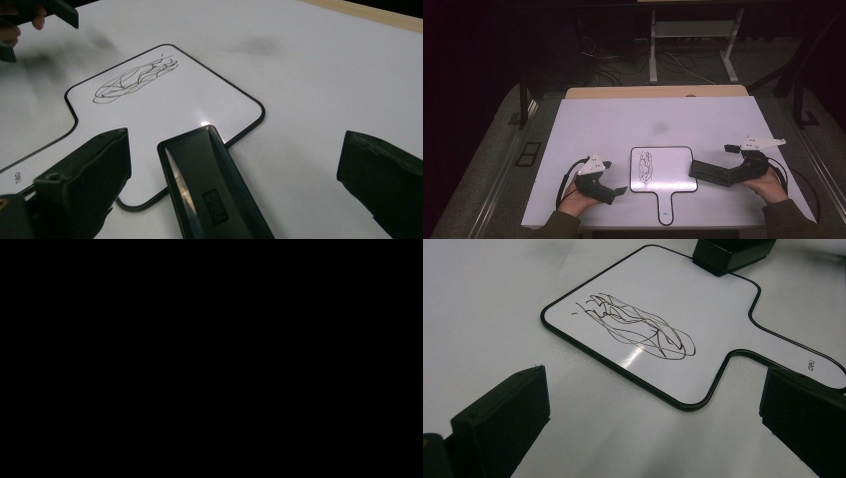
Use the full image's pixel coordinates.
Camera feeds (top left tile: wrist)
deeper object, point x=154, y=61 vs the eraser located at x=209, y=189: point x=154, y=61
proximity winner point x=172, y=143 vs point x=217, y=80: point x=172, y=143
the eraser located at x=209, y=189 distance from point x=172, y=143 (inches): 1.9
viewer distance to point x=41, y=125 (inches): 9.7
farther-by point x=310, y=58 vs point x=98, y=129 (inches): 1.9
